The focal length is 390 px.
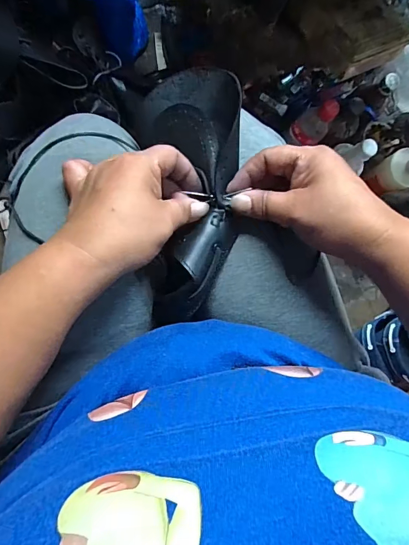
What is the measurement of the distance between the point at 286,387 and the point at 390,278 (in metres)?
0.114

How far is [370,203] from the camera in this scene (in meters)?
0.269

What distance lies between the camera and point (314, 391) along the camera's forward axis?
208 mm

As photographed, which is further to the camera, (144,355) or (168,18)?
(168,18)

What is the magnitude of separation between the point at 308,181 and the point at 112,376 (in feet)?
0.644

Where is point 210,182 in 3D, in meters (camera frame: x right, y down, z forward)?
(0.005, -0.072, 0.311)

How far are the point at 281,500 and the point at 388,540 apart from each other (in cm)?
3.5

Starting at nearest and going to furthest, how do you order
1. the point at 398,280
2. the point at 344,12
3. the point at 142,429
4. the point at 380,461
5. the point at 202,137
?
the point at 380,461 → the point at 142,429 → the point at 398,280 → the point at 202,137 → the point at 344,12

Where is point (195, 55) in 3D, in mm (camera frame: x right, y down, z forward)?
(-17, -424, 752)

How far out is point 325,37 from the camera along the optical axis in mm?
482

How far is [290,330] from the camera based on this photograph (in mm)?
320

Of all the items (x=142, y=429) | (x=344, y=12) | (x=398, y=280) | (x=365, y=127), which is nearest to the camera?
(x=142, y=429)

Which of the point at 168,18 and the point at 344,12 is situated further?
the point at 168,18

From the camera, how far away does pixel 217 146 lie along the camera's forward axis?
308 millimetres

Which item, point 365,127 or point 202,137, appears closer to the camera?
point 202,137

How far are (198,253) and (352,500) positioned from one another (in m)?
0.200

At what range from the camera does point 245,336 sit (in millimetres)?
289

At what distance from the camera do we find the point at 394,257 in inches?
10.18

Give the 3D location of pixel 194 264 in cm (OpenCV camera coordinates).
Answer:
(-0.8, -0.6, 29.9)

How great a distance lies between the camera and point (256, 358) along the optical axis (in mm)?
276

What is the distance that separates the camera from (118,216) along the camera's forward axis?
244mm

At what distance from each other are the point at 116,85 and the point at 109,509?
0.610 meters
